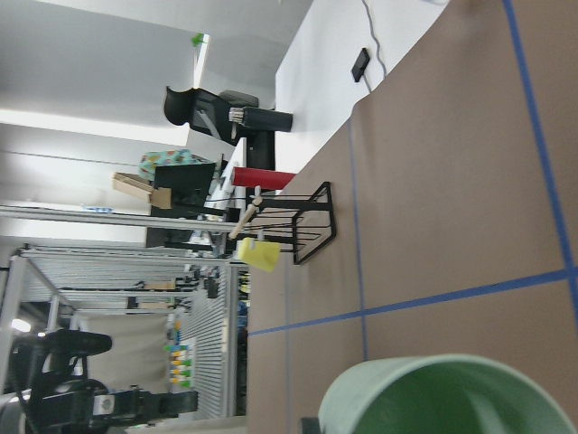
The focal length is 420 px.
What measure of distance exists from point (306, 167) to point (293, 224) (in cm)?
16.5

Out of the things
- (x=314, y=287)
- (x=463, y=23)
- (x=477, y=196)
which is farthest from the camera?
(x=314, y=287)

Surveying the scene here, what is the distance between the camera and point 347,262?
87.0cm

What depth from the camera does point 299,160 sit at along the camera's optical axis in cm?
154.1

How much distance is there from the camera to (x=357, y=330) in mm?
810

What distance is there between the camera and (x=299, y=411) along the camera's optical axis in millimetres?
1068

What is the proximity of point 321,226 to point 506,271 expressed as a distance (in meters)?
0.556

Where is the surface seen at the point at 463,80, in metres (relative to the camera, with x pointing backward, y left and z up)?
(-0.571, -0.239, 0.186)

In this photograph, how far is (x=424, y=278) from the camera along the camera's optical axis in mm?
625

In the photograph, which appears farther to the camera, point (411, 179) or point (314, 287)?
point (314, 287)

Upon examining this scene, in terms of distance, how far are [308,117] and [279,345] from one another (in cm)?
78.3

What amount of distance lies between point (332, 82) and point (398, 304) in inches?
32.41

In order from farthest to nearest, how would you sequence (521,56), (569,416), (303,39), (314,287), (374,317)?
1. (303,39)
2. (314,287)
3. (374,317)
4. (521,56)
5. (569,416)

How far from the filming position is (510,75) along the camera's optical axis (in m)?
0.494

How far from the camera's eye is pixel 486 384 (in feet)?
0.618

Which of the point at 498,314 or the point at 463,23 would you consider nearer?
the point at 498,314

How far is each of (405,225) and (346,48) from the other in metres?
0.734

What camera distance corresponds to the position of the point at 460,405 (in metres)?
0.196

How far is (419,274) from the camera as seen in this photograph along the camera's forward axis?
2.093ft

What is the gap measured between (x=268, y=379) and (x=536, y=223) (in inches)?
42.65

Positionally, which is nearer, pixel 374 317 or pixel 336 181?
pixel 374 317

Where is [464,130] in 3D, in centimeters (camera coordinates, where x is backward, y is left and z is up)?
(-56.3, -23.7, 11.5)

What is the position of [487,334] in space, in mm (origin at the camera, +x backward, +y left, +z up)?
(-503, -239, -144)
